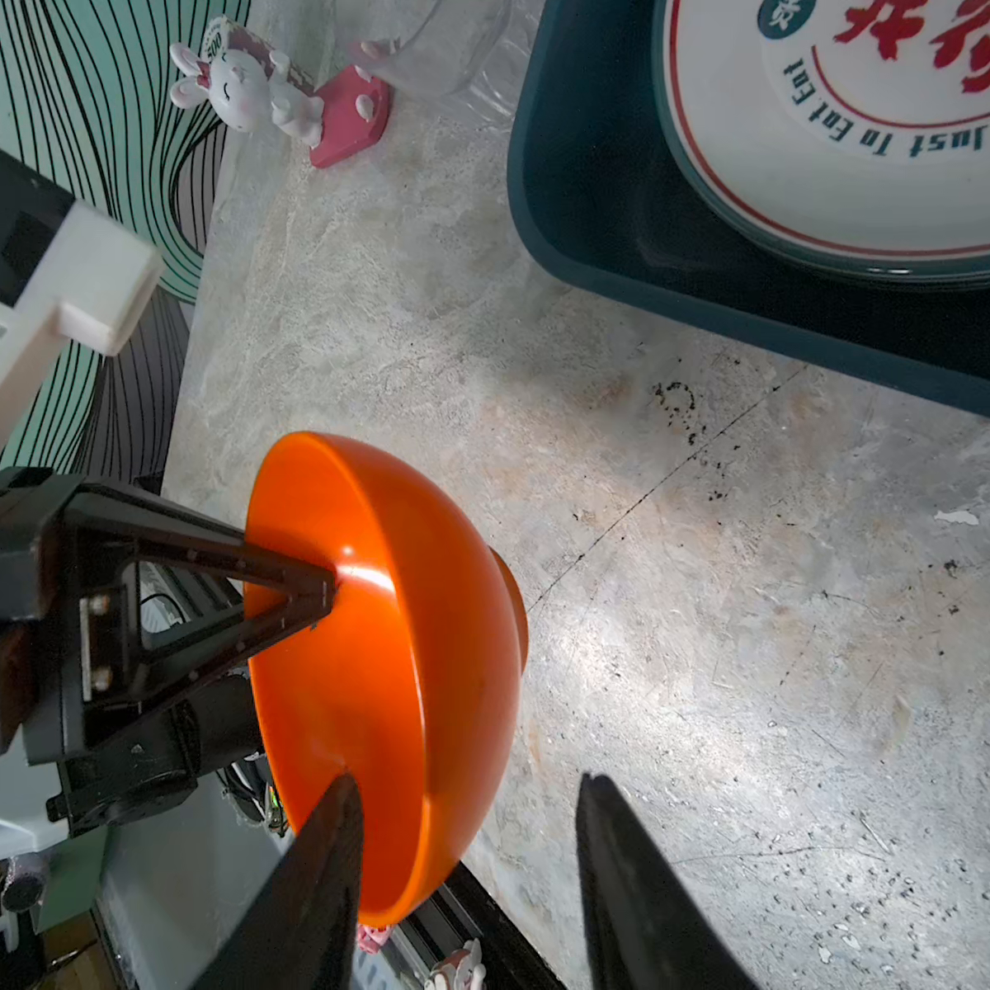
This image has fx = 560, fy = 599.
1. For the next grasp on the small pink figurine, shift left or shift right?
left
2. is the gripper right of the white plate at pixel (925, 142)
No.
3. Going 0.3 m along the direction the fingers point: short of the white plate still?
No.
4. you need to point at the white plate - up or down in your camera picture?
up
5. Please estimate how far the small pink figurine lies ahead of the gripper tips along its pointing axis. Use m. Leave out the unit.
0.357
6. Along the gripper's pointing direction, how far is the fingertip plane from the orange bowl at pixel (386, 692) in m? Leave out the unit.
0.075
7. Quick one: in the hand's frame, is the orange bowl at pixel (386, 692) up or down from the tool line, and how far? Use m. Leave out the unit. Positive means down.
0.052
